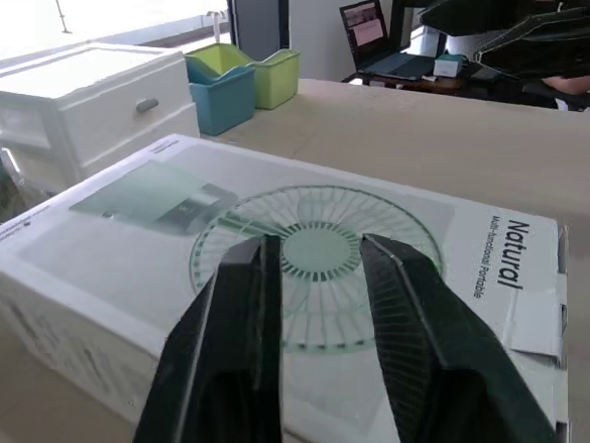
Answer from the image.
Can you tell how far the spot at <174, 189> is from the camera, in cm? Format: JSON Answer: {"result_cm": 22.3}
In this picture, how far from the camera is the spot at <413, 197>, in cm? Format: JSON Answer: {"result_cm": 20.7}
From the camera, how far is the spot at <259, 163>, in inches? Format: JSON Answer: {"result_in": 9.6}
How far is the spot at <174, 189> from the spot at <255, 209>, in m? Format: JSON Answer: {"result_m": 0.053}
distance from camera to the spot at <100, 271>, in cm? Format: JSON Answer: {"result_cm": 16.8}
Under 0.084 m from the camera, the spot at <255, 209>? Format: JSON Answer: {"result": false}
